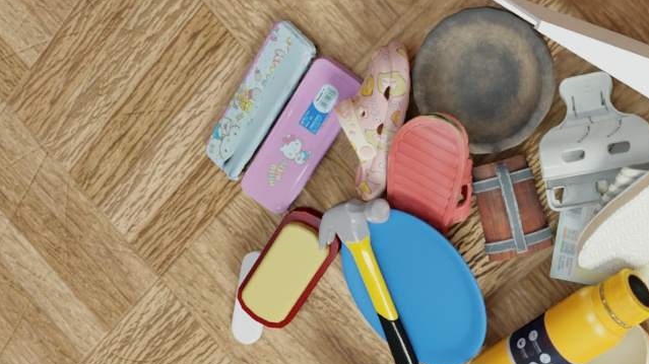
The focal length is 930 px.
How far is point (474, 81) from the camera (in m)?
1.029
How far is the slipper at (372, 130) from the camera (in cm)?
110.6
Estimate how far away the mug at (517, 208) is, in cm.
107.5
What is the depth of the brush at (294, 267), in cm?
122.0
